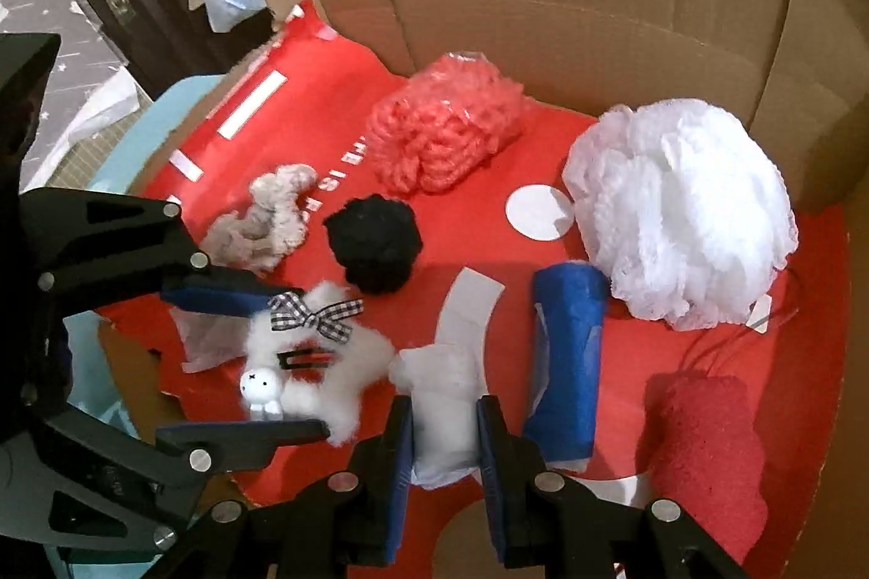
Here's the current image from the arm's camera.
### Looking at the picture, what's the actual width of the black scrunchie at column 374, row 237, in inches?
1.4 in or so.

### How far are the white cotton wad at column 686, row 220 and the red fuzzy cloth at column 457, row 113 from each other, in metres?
They're about 0.096 m apart.

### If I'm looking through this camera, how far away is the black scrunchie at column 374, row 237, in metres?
Depth: 0.146 m.

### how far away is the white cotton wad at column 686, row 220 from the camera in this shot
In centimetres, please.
The depth is 9.7 cm.

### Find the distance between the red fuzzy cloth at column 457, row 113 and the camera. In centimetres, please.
About 14.1 cm.

